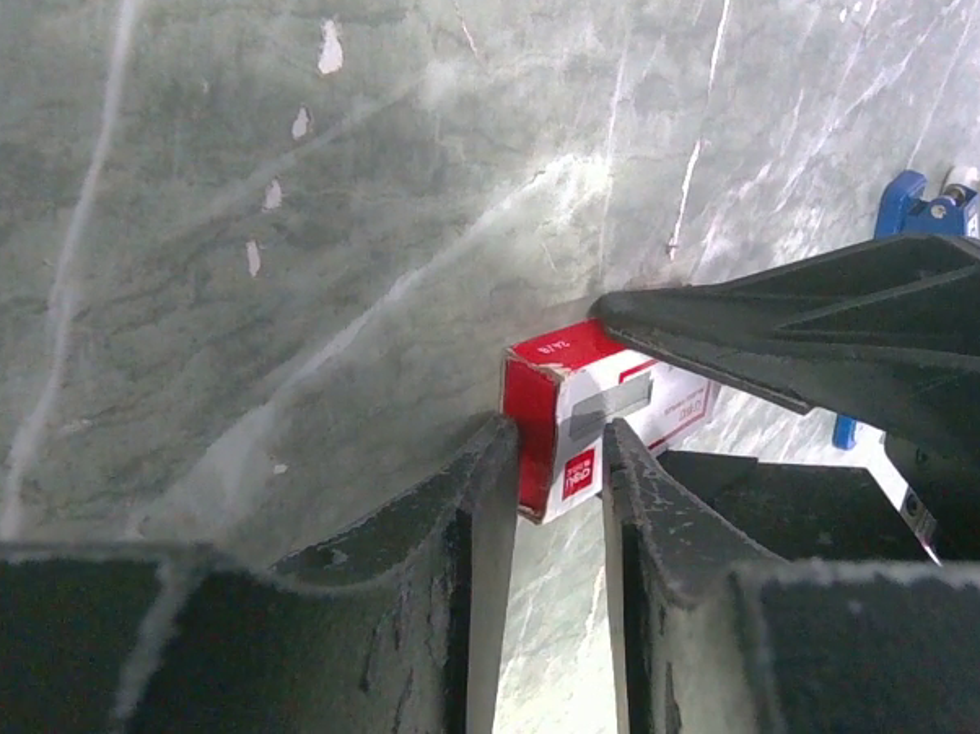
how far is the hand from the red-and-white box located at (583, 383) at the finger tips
approx 1.2 cm
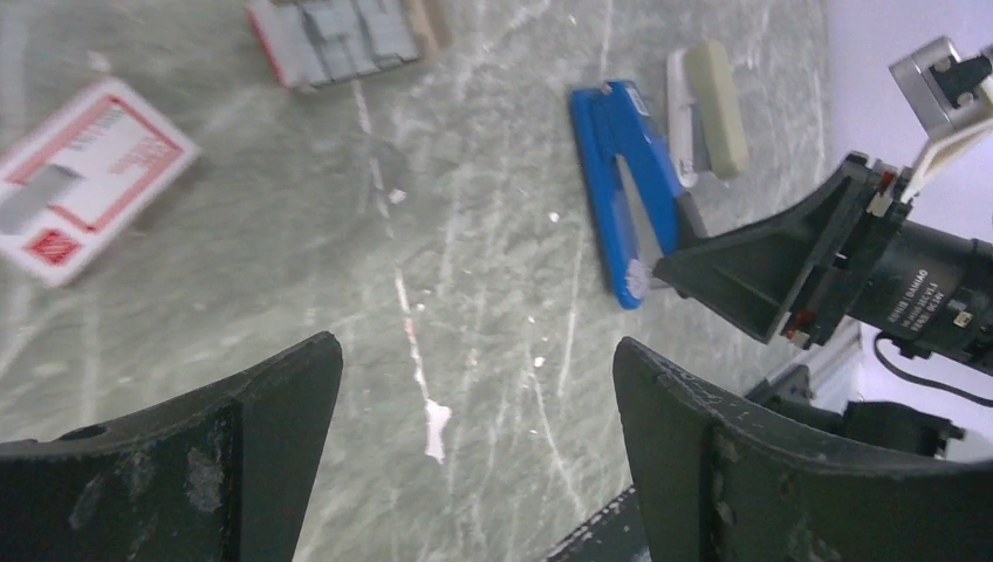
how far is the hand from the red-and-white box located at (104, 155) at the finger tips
approx 14.9 cm
